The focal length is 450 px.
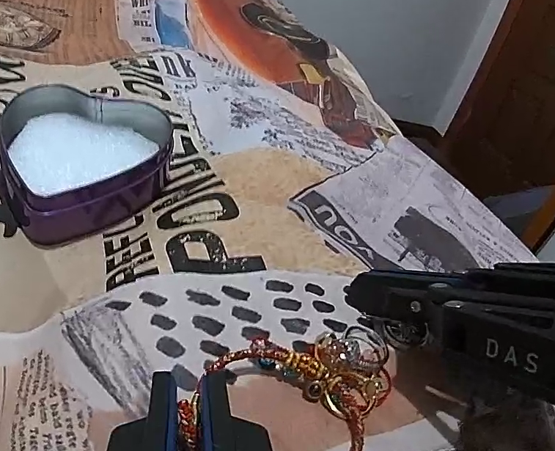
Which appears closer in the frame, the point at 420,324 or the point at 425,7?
the point at 420,324

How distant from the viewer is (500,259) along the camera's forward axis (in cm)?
35.6

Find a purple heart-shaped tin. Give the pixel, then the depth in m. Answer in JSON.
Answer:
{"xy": [102, 221], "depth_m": 0.224}

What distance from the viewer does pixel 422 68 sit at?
1993 millimetres

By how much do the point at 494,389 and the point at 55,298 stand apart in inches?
7.94

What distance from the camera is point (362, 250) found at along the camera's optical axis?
0.252 metres

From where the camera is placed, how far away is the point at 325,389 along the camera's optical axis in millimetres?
155

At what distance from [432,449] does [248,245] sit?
120 millimetres

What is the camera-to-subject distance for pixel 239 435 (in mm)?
89

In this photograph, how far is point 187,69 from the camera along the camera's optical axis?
0.425 m

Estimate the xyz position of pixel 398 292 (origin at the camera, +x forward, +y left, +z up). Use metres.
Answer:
(0.179, -0.050, -0.026)

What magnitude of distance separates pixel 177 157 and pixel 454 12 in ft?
6.588

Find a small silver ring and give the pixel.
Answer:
(398, 331)

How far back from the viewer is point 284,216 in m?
0.237

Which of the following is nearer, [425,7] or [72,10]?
[72,10]

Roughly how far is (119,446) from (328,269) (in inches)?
5.88

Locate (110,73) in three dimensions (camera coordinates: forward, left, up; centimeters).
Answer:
(35.1, 13.7, 13.3)

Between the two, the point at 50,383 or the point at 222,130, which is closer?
the point at 50,383

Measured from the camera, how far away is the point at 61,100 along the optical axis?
249mm
